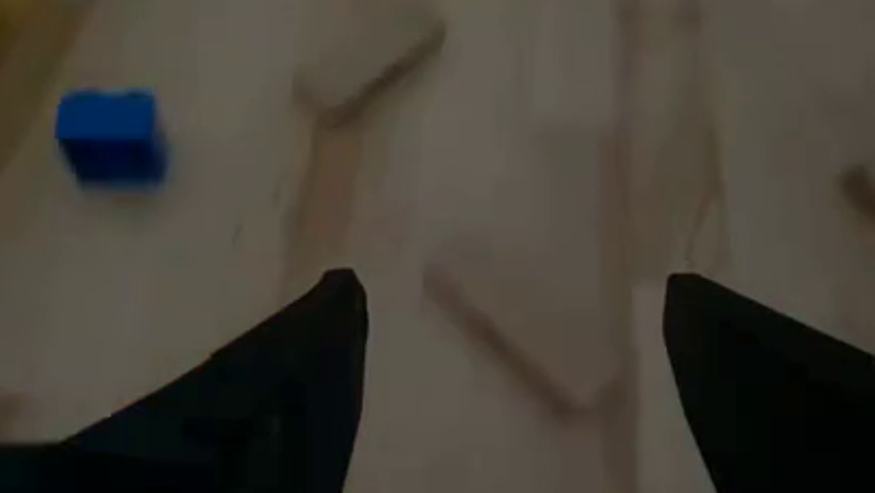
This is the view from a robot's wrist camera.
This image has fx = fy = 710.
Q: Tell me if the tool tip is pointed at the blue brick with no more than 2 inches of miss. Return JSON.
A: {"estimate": false}
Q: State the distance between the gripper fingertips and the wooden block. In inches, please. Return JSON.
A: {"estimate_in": 5.9}
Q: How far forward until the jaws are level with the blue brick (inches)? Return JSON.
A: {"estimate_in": 5.6}
